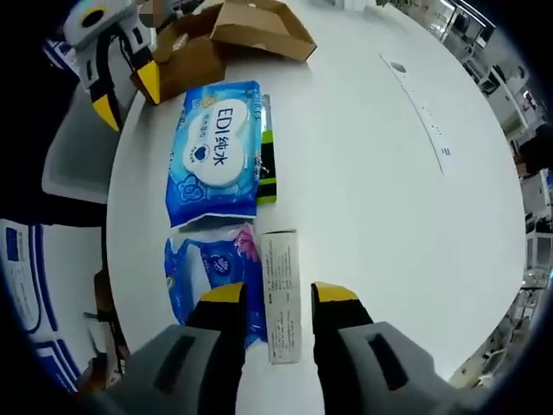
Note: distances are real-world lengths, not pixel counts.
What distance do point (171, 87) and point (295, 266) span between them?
33.2 centimetres

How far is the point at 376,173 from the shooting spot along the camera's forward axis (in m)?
0.199

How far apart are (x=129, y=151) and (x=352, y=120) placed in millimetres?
370

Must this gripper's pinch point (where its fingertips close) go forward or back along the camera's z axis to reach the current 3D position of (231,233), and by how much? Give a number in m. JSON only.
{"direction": "forward", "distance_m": 0.030}

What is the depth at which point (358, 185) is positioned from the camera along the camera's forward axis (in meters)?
0.197

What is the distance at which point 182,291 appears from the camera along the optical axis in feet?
0.429

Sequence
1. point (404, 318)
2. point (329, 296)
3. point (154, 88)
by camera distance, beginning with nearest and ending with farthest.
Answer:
point (329, 296) → point (154, 88) → point (404, 318)

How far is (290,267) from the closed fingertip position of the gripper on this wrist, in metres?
0.009

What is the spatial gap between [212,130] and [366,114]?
21.0 cm

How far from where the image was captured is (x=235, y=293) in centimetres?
8.8

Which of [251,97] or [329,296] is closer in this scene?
[329,296]

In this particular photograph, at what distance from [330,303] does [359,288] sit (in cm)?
13.1

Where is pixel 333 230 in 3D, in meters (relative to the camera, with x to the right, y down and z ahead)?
(0.061, 0.028, 0.189)

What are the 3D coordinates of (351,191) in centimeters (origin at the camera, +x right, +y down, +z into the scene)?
(8.5, -1.5, 19.6)

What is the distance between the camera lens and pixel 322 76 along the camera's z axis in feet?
0.775

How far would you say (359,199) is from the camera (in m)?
0.194

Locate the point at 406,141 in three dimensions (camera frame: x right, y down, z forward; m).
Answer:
(0.189, -0.092, 0.205)

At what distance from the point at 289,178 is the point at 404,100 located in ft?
0.853

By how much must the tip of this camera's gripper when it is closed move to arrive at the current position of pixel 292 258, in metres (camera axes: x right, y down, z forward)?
(0.000, -0.016, 0.001)

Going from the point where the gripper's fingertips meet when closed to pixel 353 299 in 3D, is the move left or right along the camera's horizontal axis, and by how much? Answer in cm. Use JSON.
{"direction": "right", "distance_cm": 2.6}

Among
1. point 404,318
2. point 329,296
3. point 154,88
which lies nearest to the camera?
point 329,296

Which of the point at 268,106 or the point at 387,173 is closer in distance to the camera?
the point at 387,173

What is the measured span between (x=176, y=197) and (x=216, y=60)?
21.6cm

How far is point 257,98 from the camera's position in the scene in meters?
0.187

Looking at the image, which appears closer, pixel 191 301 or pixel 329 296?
pixel 329 296

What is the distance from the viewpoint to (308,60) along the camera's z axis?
24.7 centimetres

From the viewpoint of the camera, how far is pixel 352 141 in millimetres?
209
